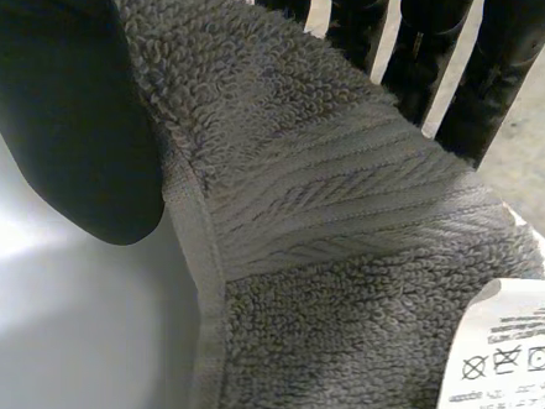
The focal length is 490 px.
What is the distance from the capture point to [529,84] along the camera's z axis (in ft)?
1.94

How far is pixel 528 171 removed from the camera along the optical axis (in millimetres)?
605

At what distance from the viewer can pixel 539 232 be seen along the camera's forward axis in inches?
23.85

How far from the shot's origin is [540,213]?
603mm

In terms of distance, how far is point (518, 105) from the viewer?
1.973ft

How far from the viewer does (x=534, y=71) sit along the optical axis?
0.59 meters
